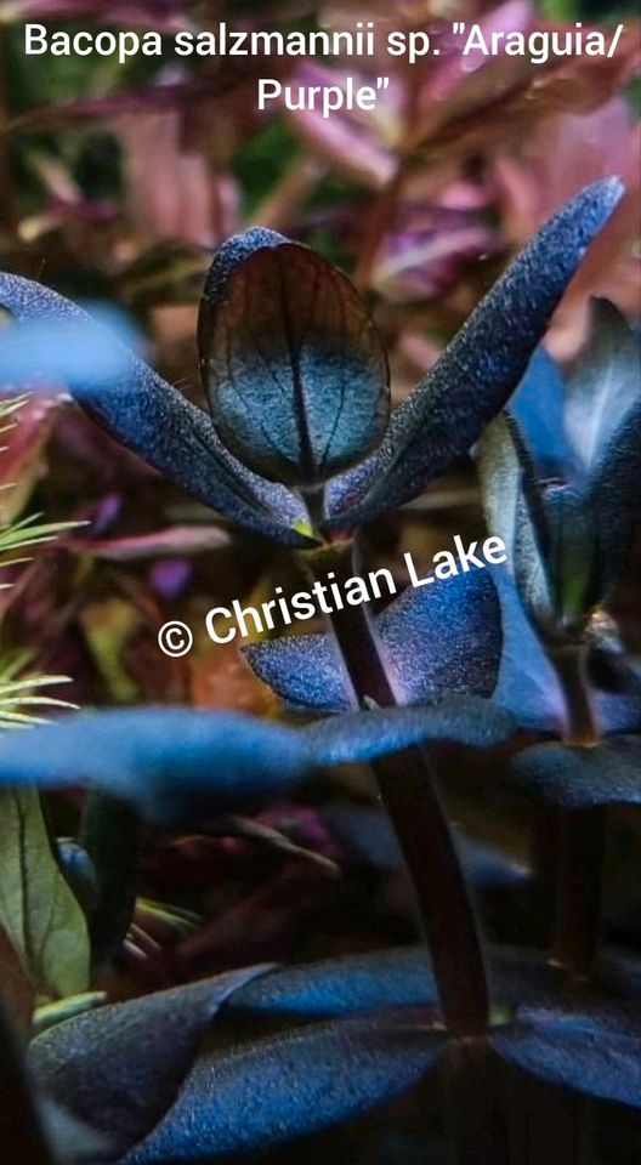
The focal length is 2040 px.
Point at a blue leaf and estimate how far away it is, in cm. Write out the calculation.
Location: (478, 363)
Edges: (350, 528), (614, 178)
Apparent size = √((614 - 350)² + (528 - 178)²) = 438 px
True size ≈ 1.9 cm
Distance = focal length × true size / apparent size = 2040 × 1.9 / 438 = 8.8 cm
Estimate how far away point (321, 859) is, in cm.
11.4
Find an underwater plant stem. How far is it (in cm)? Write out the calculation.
Location: (419, 827)
Edges: (332, 550), (481, 1030)
Apparent size = √((481 - 332)² + (1030 - 550)²) = 503 px
True size ≈ 2.4 cm
Distance = focal length × true size / apparent size = 2040 × 2.4 / 503 = 9.7 cm
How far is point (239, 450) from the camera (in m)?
0.09
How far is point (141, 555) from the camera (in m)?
0.12
